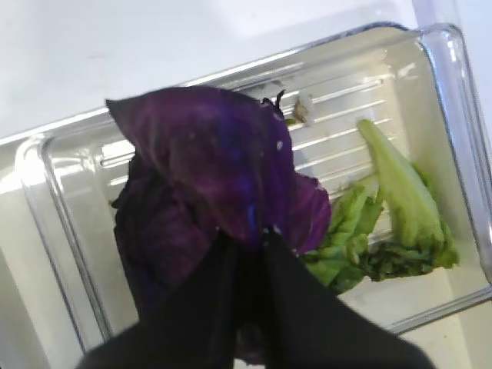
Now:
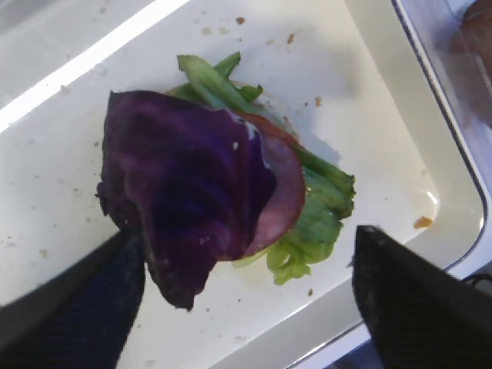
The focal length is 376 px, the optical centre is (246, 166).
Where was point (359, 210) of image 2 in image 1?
out of view
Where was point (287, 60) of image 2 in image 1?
out of view
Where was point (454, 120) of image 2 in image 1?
out of view
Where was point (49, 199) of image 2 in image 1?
out of view
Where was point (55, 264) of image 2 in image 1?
out of view
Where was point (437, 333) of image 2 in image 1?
on the gripper
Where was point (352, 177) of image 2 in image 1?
out of view
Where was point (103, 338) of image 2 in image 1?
on the gripper
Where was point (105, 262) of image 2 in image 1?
on the gripper
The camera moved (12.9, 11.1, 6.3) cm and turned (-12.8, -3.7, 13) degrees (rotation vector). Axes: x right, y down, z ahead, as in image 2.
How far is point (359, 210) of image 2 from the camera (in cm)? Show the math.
In image 1: out of view, so can't triangulate
Estimated depth ≈ 21.4 cm
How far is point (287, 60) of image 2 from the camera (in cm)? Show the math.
In image 1: out of view, so can't triangulate
Estimated depth ≈ 18.6 cm
